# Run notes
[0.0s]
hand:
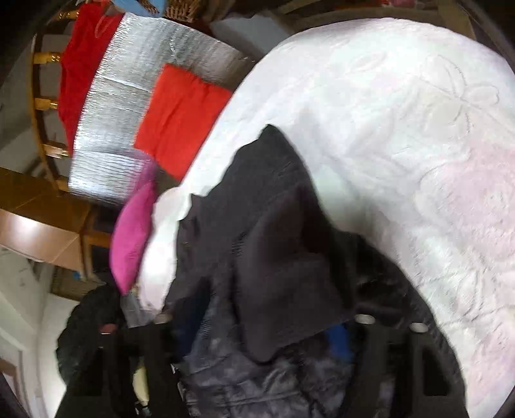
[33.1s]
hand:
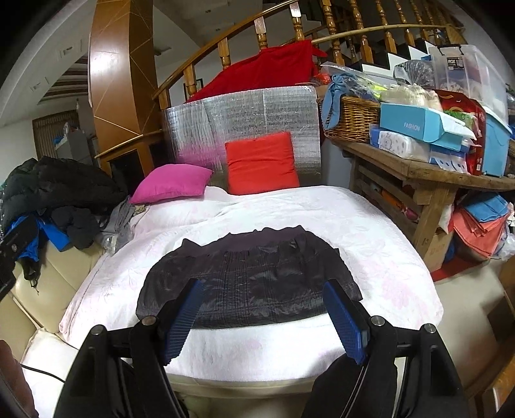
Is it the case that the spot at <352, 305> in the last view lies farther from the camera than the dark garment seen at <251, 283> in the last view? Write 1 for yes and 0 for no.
0
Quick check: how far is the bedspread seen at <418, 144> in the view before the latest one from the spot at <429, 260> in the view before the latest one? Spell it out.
Ten centimetres
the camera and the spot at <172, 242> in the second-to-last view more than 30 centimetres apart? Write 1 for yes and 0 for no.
1
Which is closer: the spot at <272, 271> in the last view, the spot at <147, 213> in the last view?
The spot at <272, 271> in the last view
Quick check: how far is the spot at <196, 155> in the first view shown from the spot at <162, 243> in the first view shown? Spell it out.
Thirty-two centimetres
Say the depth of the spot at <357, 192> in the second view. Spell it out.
One hundred thirty-two centimetres
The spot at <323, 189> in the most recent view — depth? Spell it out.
One hundred two centimetres
